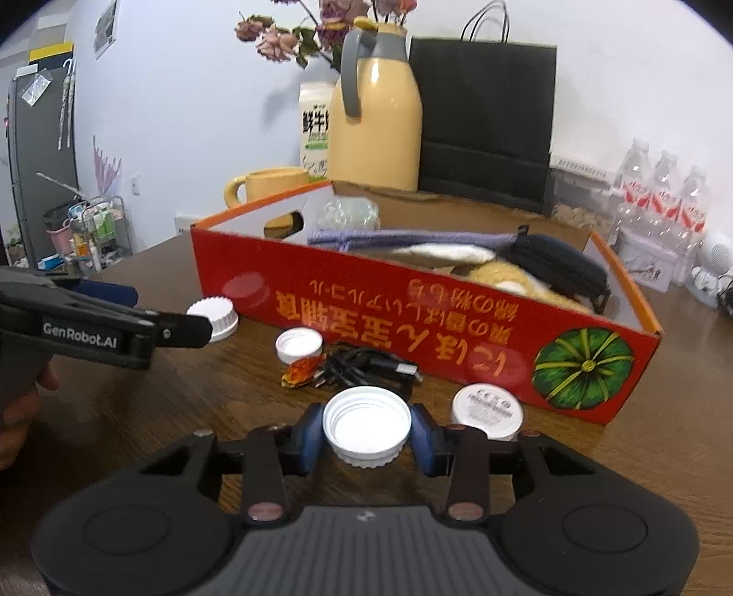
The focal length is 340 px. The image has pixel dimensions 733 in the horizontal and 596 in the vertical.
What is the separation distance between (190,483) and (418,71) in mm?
620

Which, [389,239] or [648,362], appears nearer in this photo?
[648,362]

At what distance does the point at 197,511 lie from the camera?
51mm

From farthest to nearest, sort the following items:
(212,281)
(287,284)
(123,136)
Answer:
(123,136), (212,281), (287,284)

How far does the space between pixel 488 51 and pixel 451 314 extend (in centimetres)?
48.9

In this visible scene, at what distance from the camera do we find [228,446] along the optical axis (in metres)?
0.086

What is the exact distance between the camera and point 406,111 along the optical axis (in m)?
0.389

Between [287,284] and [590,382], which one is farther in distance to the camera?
[287,284]

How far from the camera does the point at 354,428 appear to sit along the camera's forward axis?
0.130 meters

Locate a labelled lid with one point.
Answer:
(486, 407)

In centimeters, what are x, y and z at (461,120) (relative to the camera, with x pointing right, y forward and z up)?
(15.2, 45.6, 33.7)

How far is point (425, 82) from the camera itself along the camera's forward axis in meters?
0.452

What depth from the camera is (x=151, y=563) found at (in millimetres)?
36

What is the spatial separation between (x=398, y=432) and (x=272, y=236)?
25.5 centimetres

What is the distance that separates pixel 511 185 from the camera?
45.8cm

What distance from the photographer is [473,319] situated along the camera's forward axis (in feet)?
0.568

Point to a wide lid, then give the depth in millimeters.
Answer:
(367, 423), 131 millimeters

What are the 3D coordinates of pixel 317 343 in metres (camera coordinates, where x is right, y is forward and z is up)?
(-0.032, 0.217, -0.008)

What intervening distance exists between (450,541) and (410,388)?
14.7 centimetres
